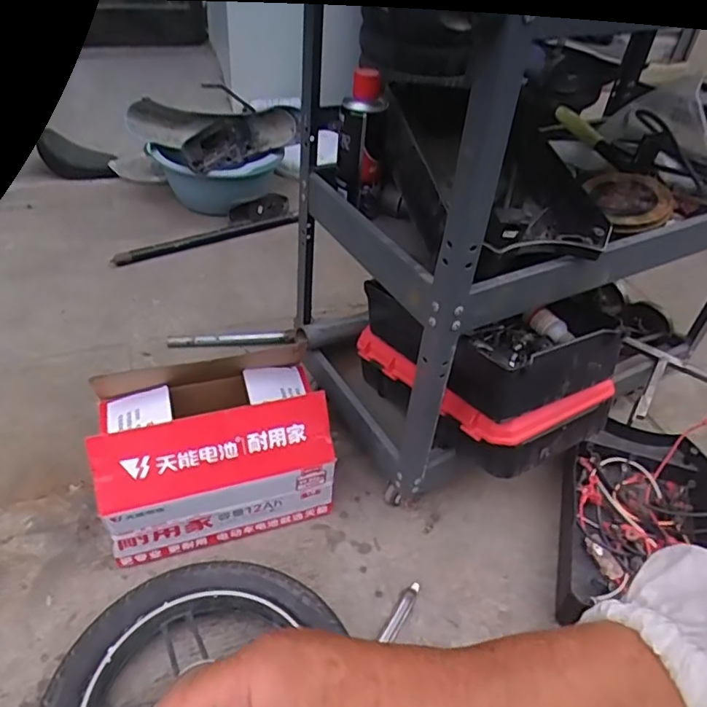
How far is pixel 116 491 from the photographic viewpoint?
29.24 inches

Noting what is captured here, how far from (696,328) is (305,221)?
0.753 m

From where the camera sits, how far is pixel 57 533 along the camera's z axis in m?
0.867

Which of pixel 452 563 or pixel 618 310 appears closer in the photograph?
pixel 452 563

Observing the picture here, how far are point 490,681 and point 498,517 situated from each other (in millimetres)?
766

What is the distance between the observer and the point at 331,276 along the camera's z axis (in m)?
1.297

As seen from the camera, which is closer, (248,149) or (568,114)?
(568,114)

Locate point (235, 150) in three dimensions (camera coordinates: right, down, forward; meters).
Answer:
(-0.318, -0.548, 1.555)

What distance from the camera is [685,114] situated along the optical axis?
0.912 metres

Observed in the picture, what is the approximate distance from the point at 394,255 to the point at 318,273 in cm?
62.7

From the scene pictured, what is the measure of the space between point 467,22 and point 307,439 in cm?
55.6

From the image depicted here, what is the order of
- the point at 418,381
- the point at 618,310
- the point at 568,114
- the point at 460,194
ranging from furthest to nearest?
1. the point at 618,310
2. the point at 568,114
3. the point at 418,381
4. the point at 460,194

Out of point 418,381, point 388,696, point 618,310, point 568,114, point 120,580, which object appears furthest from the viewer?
point 618,310

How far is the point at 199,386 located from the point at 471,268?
49.3 cm

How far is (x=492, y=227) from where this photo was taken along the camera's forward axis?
62.5 cm

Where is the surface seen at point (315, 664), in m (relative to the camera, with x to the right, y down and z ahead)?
(-0.014, 0.112, 0.208)

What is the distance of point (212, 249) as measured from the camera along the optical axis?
141.6cm

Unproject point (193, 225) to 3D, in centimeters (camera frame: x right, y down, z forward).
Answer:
(-42.7, -34.1, 153.7)

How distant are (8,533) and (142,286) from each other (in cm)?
62.9

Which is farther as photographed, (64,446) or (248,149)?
(248,149)

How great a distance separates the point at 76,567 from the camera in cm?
83.2

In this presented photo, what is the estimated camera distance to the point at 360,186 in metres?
0.813

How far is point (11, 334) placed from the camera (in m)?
1.175
